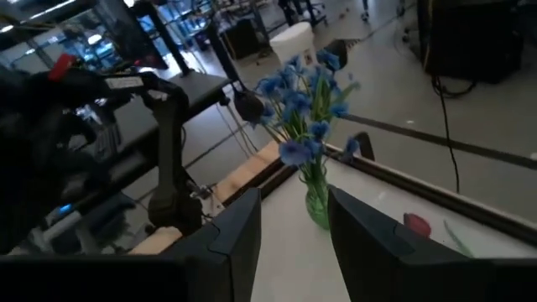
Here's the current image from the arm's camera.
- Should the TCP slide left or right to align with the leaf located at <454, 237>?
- Hmm, right.
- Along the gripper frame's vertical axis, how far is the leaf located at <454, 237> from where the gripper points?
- Move 22.4 centimetres down.
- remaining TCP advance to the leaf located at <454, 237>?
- The leaf located at <454, 237> is 26.0 centimetres ahead.
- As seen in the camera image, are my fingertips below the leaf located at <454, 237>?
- No.
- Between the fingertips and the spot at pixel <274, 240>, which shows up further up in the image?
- In the image, the fingertips appear further up.
